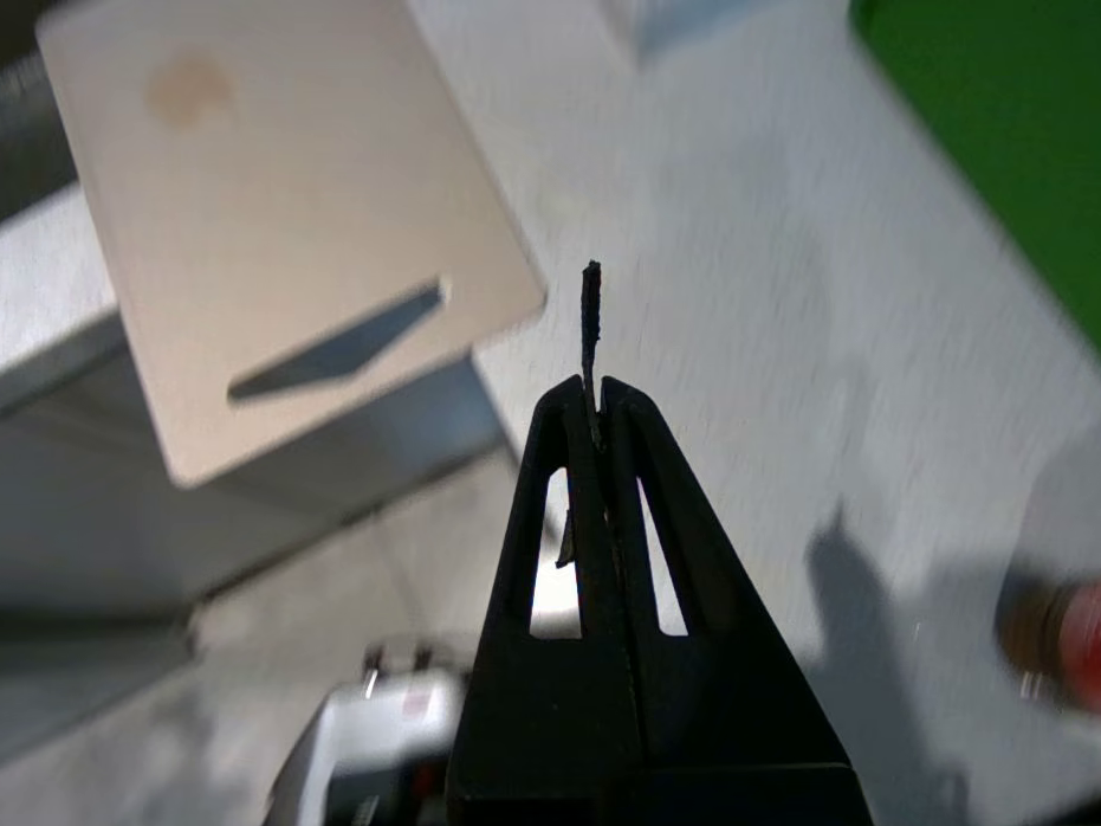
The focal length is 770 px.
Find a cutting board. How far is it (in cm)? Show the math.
Position in the image: (318, 264)
Edges: (104, 253), (472, 139)
Span in pixels = √((472 - 104)² + (253 - 139)²) = 385 px
Physical span ≈ 24.8 cm
Distance = focal length · physical span / span in pixels = 770 · 24.8 / 385 = 49.6 cm
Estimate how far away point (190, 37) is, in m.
0.535
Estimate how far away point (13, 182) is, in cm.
85.2
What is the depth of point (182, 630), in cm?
128.6
